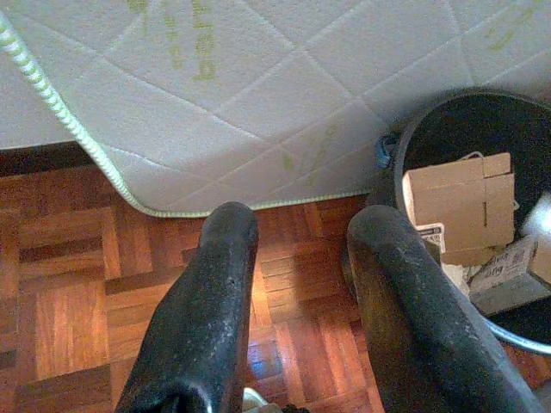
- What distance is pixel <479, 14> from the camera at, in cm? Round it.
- I'd say 29cm.
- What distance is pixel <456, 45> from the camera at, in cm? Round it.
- I'd say 32cm.
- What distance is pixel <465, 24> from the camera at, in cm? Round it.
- I'd say 30cm.
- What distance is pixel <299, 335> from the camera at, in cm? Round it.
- I'd say 58cm.
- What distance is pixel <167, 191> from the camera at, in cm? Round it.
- I'd say 49cm.
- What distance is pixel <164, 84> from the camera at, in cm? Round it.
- I'd say 29cm.
